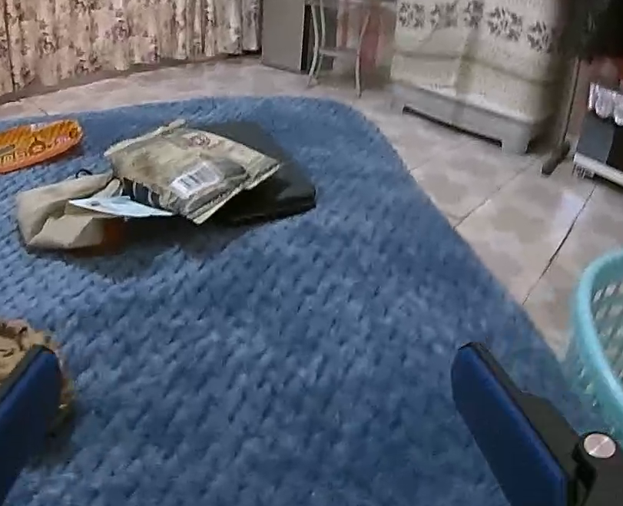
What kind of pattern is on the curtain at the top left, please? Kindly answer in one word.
Floral
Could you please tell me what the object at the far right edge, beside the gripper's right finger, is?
It is a light turquoise plastic basket with holes in its sides.
Report the depth value at the blanket seen at (253, 318).
Around 262mm
How far does point (200, 40) lie from the point of view of this shot?
Around 2727mm
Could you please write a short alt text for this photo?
A robot gripper's view of a room with assorted items resting on a soft covered surface and a tiled floor beyond.
